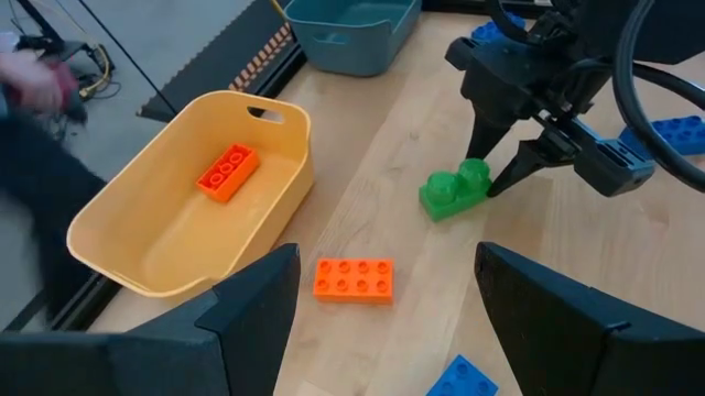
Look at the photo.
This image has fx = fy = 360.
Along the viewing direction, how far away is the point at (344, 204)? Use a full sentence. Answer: In this image, the depth of the point at (344, 204) is roughly 35.9 centimeters.
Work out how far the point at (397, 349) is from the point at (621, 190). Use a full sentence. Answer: Taking depth into account, the point at (397, 349) and the point at (621, 190) are 18.7 centimeters apart.
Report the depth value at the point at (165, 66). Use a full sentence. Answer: The camera's distance to the point at (165, 66) comes out to 215.3 centimeters.
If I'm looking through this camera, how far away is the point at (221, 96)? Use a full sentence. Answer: From where the picture was taken, the point at (221, 96) is about 36.7 centimeters away.
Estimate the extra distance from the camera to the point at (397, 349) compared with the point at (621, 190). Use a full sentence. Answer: The distance from the camera to the point at (397, 349) exceeds that to the point at (621, 190) by 4.6 centimeters.
